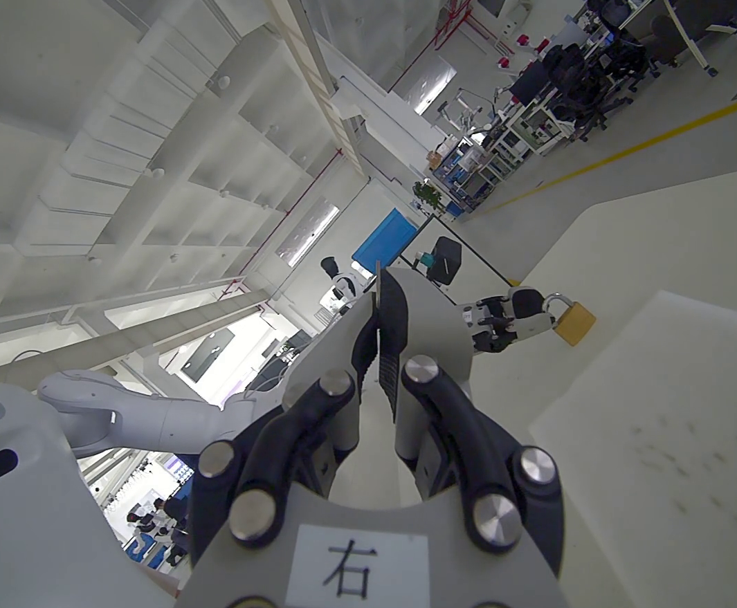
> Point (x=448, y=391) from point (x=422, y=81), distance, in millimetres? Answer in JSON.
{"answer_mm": 6695}
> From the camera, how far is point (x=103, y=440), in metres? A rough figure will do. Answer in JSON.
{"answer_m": 0.51}
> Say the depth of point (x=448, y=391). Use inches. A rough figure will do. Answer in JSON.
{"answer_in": 3}
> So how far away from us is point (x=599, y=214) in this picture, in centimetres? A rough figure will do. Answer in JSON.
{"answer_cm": 56}
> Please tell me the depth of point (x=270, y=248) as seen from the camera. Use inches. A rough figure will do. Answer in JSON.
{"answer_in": 227}
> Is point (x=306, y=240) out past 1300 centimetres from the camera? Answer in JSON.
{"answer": false}
